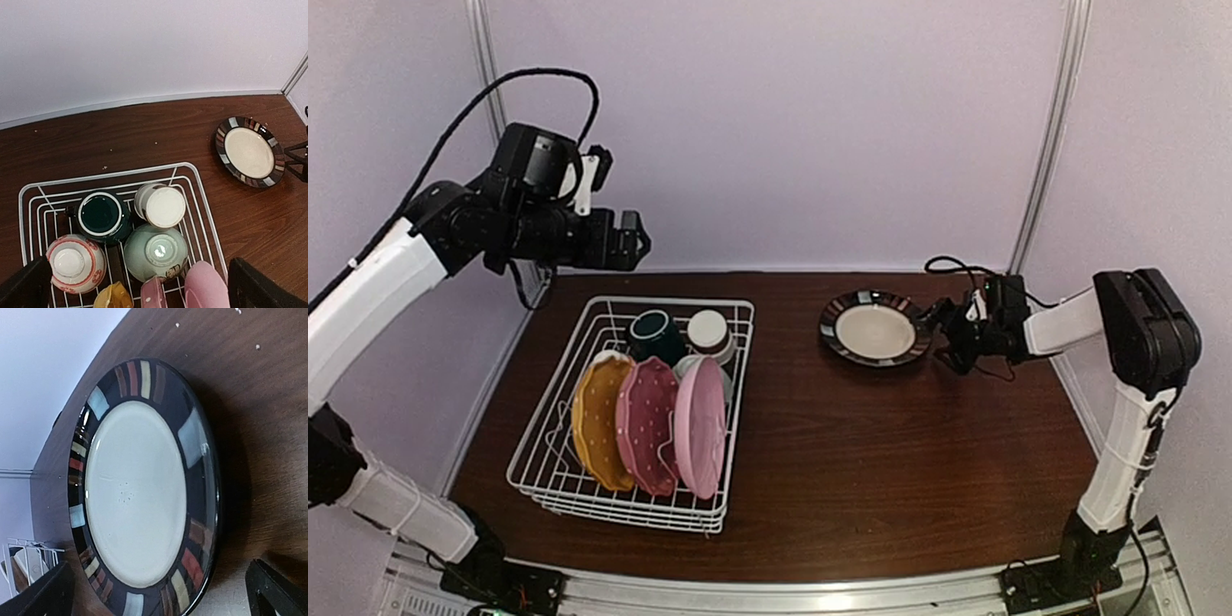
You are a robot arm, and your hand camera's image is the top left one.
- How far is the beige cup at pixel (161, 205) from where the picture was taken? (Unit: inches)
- 12.8 in
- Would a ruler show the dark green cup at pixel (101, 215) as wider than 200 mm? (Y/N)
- N
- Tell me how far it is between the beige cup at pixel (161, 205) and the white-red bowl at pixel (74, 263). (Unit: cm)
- 16.4 cm
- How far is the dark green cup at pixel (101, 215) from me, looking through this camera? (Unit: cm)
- 32.0 cm
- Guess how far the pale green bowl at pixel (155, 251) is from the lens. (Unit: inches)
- 12.6 in
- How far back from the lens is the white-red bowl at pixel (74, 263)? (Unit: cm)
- 30.0 cm
